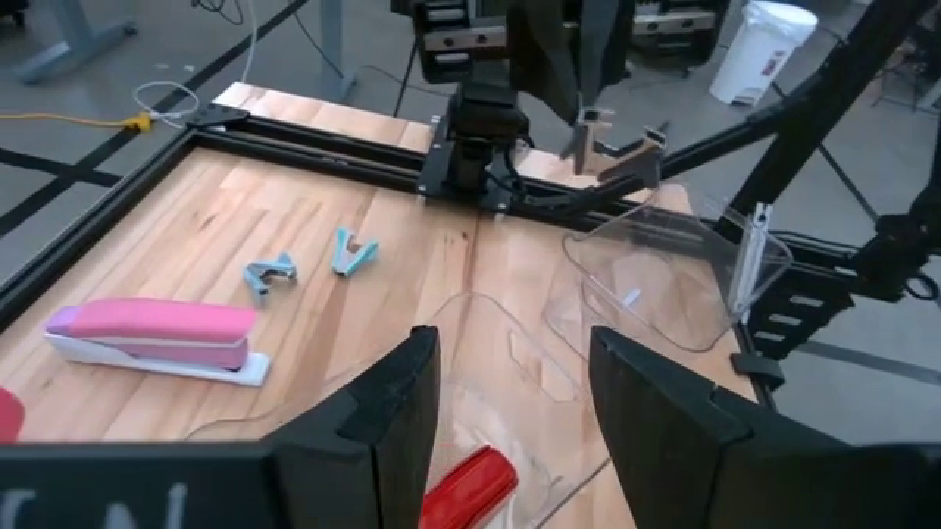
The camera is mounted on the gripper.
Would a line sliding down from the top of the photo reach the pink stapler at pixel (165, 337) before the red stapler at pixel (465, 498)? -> yes
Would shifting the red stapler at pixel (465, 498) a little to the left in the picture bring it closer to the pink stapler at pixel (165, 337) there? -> yes
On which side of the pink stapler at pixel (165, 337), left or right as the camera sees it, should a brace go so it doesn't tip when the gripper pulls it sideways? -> right
